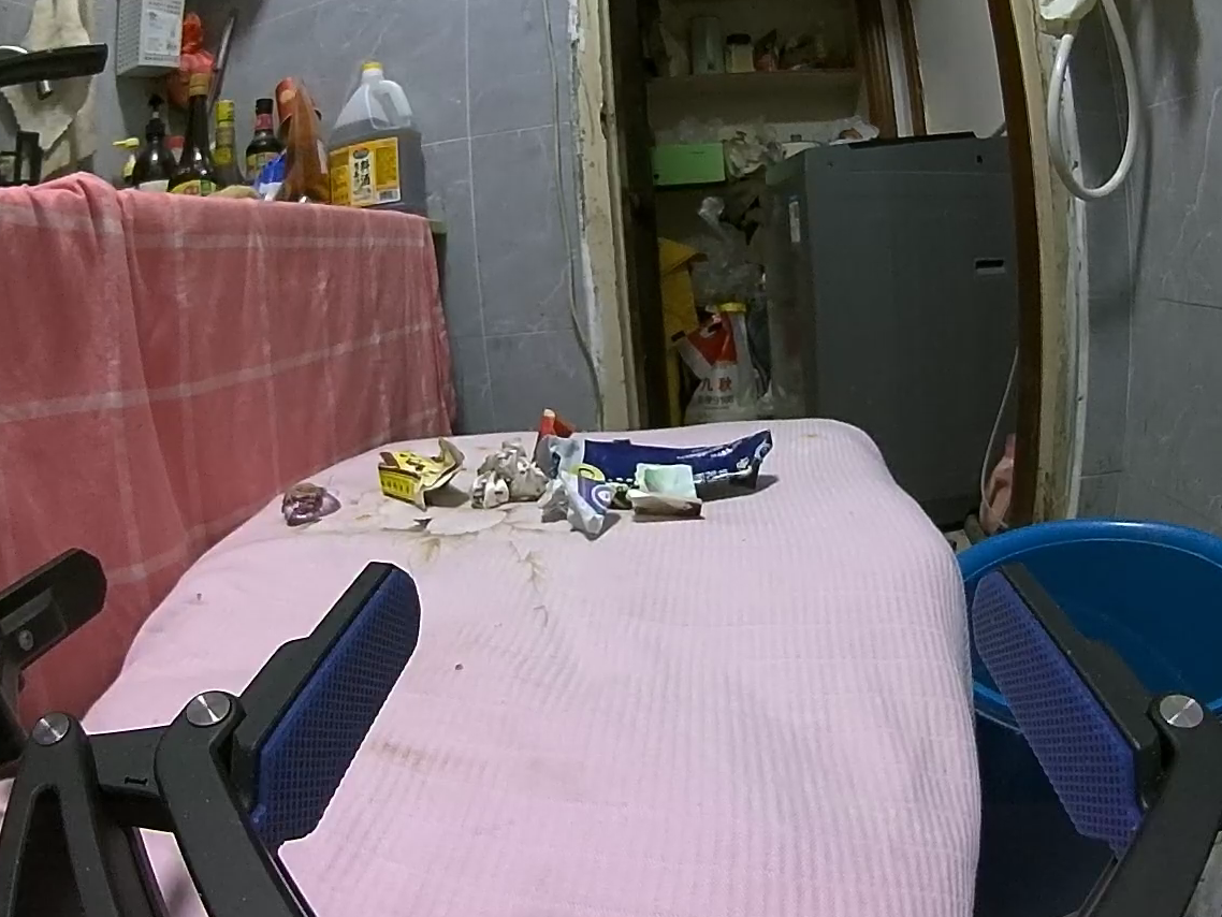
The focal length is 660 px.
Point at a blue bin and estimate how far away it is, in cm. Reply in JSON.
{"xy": [1182, 602], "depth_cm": 39.7}
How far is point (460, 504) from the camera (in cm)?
41.5
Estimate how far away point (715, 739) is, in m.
0.20
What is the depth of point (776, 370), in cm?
176.7
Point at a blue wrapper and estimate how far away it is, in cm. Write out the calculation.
Pixel: (736, 463)
Edge pixels: (591, 465), (764, 459)
Apparent size = √((764 − 591)² + (465 − 459)²) = 173 px
True size ≈ 10.7 cm
Distance = focal length × true size ÷ apparent size = 660 × 10.7 ÷ 173 = 40.8 cm
